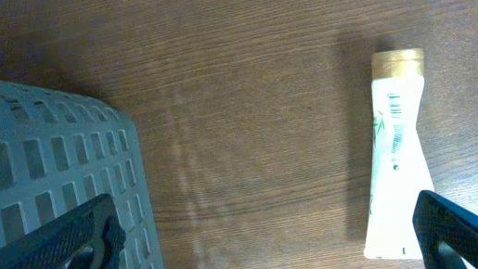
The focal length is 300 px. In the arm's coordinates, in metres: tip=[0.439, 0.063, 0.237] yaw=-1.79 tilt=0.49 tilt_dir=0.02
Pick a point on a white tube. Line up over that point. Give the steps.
White tube: at (401, 177)
Spot straight below the gripper: (294, 138)
Offset right in the picture: about 0.107 m
Offset up in the picture: about -0.034 m
Picture right, in the arm's axes = (cos(yaw), sin(yaw)) = (cos(-1.79), sin(-1.79)) = (-0.217, -0.976)
Picture up, in the arm's axes = (-sin(yaw), cos(yaw)) = (0.976, -0.217)
Move = offset right * picture right + offset up * picture up = 0.107 * (-0.217, -0.976) + (-0.034) * (0.976, -0.217) = (-0.056, -0.097) m
Target = tip + move = (0.439, 0.063) + (-0.056, -0.097) = (0.383, -0.034) m
Length of the move = sqrt((-0.056)^2 + (-0.097)^2) = 0.112 m
Lined up already (within 0.02 m)? 0.112 >= 0.02, so no
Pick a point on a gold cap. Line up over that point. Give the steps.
Gold cap: at (399, 63)
Spot straight below the gripper: (294, 138)
Offset right in the picture: about 0.101 m
Offset up in the picture: about 0.078 m
Picture right, in the arm's axes = (cos(yaw), sin(yaw)) = (cos(-1.79), sin(-1.79)) = (-0.217, -0.976)
Picture up, in the arm's axes = (-sin(yaw), cos(yaw)) = (0.976, -0.217)
Move = offset right * picture right + offset up * picture up = 0.101 * (-0.217, -0.976) + 0.078 * (0.976, -0.217) = (0.054, -0.116) m
Target = tip + move = (0.439, 0.063) + (0.054, -0.116) = (0.493, -0.053) m
Length of the move = sqrt(0.054^2 + (-0.116)^2) = 0.128 m
Lined up already (within 0.02 m)? 0.128 >= 0.02, so no
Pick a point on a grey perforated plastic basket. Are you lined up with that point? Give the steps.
Grey perforated plastic basket: at (55, 149)
Spot straight below the gripper: (294, 138)
Offset right in the picture: about -0.165 m
Offset up in the picture: about 0.001 m
Picture right, in the arm's axes = (cos(yaw), sin(yaw)) = (cos(-1.79), sin(-1.79)) = (-0.217, -0.976)
Picture up, in the arm's axes = (-sin(yaw), cos(yaw)) = (0.976, -0.217)
Move = offset right * picture right + offset up * picture up = -0.165 * (-0.217, -0.976) + 0.001 * (0.976, -0.217) = (0.037, 0.161) m
Target = tip + move = (0.439, 0.063) + (0.037, 0.161) = (0.476, 0.224) m
Length of the move = sqrt(0.037^2 + 0.161^2) = 0.165 m
Lined up (within 0.02 m)? 0.165 >= 0.02, so no
